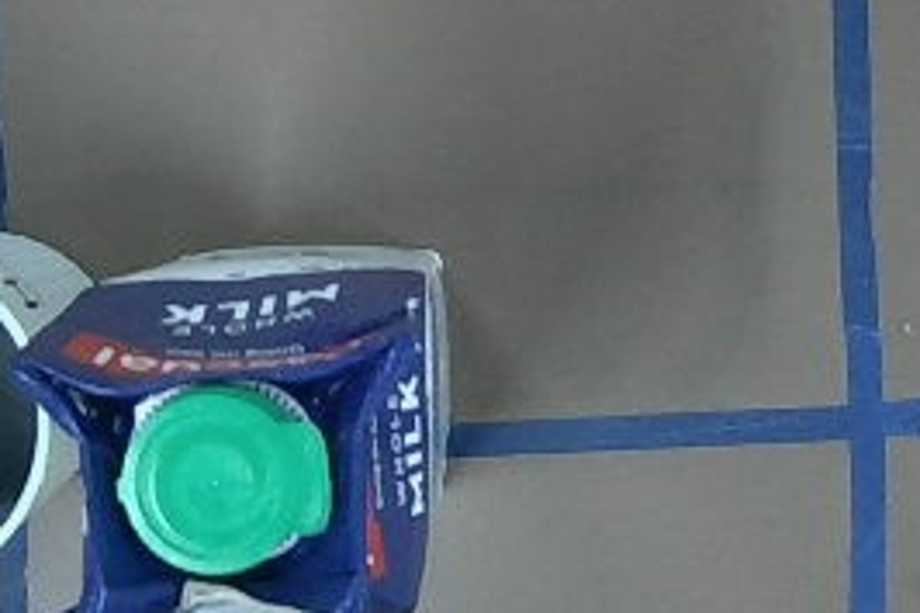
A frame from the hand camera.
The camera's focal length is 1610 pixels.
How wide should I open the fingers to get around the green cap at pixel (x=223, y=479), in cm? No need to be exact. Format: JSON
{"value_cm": 3}
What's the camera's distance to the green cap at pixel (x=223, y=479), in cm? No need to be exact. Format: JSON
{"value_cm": 26}
